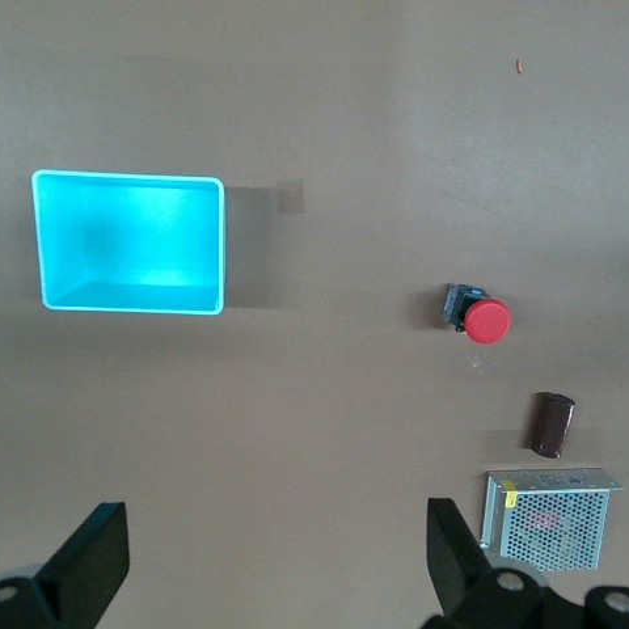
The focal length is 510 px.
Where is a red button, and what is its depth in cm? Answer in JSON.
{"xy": [486, 317], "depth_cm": 41.7}
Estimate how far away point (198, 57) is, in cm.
42.5
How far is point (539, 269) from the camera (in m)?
0.486
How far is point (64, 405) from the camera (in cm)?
50.0
